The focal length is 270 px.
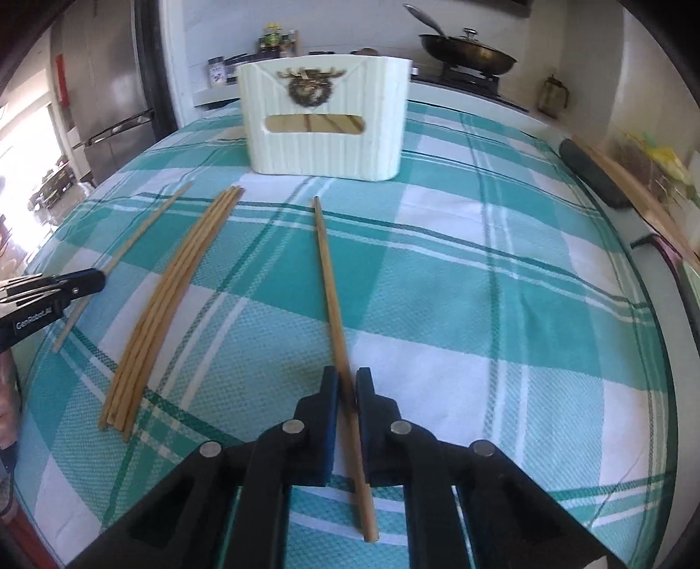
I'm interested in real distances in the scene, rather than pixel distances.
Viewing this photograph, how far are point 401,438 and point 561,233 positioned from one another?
0.28 m

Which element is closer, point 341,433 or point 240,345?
point 341,433

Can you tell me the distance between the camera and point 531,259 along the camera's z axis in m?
0.18

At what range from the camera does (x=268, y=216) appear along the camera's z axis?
0.21 meters

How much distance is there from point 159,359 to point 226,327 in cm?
4.9

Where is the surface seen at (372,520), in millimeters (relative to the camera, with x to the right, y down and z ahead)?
(12, 93, 87)

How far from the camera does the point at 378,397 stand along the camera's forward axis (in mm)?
94

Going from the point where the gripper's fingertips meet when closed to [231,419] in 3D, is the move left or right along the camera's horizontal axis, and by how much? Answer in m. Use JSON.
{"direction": "left", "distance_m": 0.056}

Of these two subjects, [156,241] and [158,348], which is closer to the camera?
[158,348]

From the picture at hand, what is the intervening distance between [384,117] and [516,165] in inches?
10.43

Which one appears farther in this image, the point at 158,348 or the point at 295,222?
the point at 295,222

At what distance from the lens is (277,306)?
0.503 feet

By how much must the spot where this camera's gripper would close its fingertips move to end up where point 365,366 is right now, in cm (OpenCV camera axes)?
(0.9, -0.4, 0.3)

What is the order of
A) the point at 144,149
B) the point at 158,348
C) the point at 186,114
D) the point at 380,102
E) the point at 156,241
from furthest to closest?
the point at 144,149
the point at 186,114
the point at 156,241
the point at 380,102
the point at 158,348

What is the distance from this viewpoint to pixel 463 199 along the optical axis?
230 mm

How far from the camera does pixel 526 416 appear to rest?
0.369 ft

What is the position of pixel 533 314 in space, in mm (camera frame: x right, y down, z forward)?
(128, 8, 152)

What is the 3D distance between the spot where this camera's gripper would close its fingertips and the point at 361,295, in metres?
0.05

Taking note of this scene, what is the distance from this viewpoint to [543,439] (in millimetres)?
103

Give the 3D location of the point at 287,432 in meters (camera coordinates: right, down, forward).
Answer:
(-0.017, 0.037, 0.070)

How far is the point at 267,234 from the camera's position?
19.3 centimetres

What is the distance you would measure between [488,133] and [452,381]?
0.51 meters

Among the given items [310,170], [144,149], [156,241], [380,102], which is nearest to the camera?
[380,102]

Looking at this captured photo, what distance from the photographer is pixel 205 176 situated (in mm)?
263

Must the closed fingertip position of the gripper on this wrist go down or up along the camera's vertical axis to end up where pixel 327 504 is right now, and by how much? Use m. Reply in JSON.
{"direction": "down", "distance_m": 0.051}

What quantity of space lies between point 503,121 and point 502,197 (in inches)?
16.77

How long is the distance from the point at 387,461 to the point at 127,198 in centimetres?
40.6
